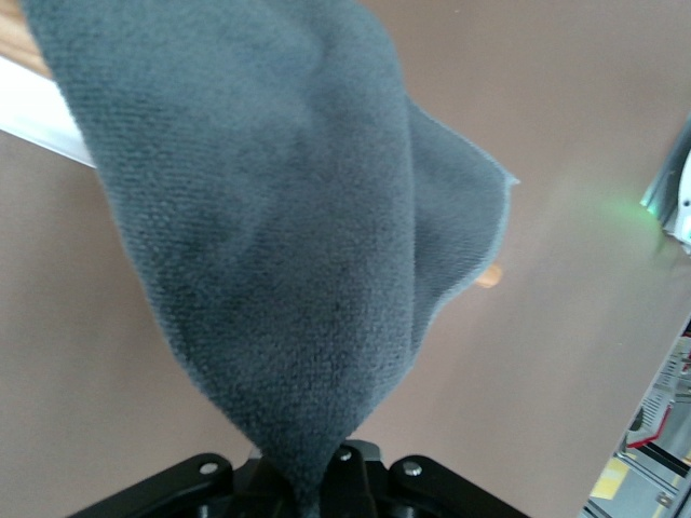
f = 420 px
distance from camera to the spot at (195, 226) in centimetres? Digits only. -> 12.5
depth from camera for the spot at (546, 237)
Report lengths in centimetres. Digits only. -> 41.2
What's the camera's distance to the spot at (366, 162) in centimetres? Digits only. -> 15.8
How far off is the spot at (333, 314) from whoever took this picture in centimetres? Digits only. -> 12.7
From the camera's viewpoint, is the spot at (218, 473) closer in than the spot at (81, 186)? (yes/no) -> yes
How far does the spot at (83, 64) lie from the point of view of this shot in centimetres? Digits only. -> 11.6
